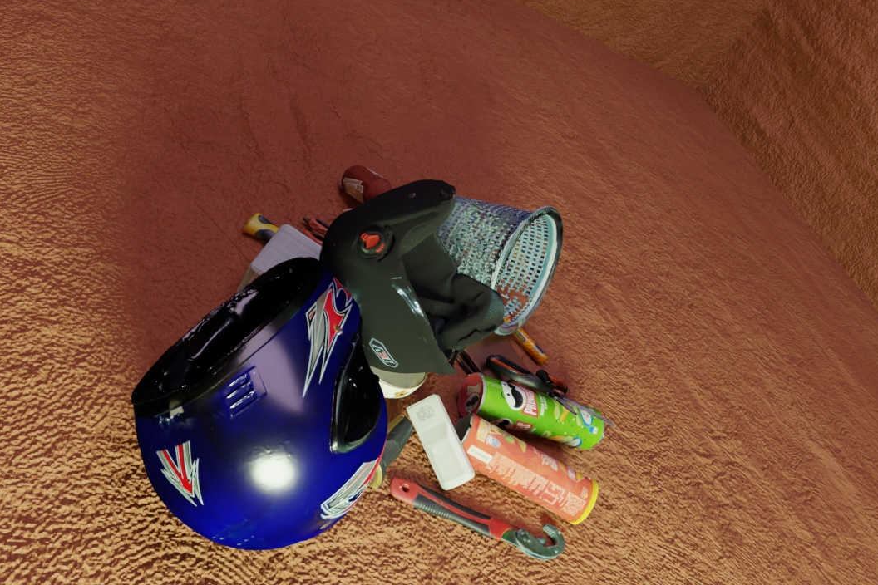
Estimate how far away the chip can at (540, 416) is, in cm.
118.7
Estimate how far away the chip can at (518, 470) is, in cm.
108.8
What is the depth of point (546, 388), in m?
1.169
